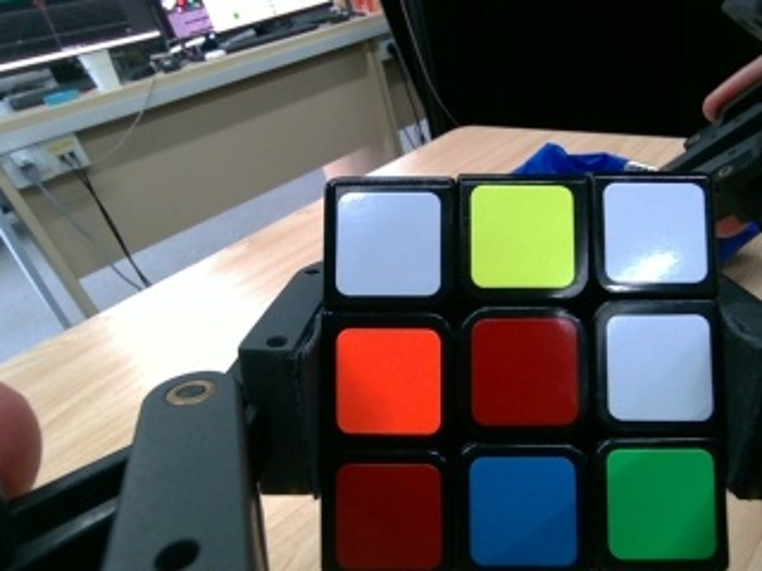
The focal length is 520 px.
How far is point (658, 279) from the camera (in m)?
0.082
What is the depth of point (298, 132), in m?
1.704
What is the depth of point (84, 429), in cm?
31.0
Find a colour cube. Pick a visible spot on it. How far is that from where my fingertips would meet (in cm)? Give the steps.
Where the fingertips would meet: pixel (495, 294), depth ~ 11.2 cm
Colour cube: pixel (522, 367), depth ~ 8.1 cm
Ahead = object depth - fingertip depth = 8.1 - 11.2 = -3.1 cm
Right of the fingertips ~ 0.2 cm
Down from the fingertips ~ 1.1 cm
Total distance = sqrt(ahead**2 + right**2 + down**2) = sqrt((-3.1)**2 + 0.2**2 + 1.1**2) = 3.3 cm
